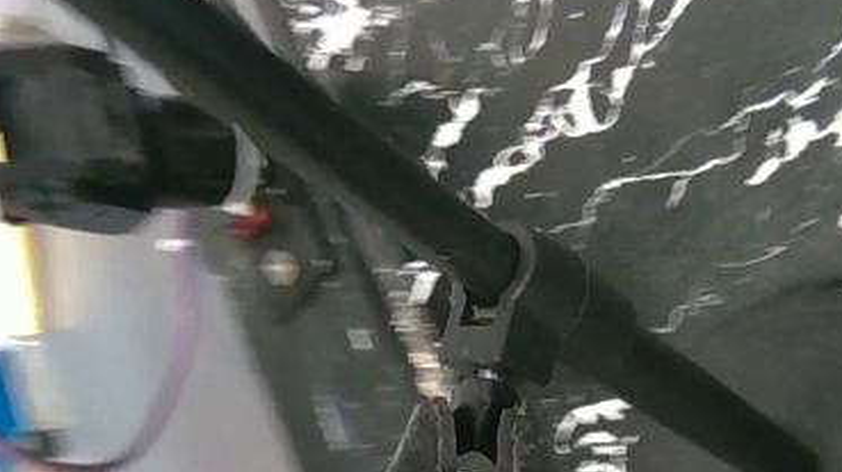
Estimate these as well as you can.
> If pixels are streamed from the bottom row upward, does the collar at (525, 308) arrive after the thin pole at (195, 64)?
no
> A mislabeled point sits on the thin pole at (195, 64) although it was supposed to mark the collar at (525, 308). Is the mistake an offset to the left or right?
left
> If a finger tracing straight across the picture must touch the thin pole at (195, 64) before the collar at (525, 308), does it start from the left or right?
left
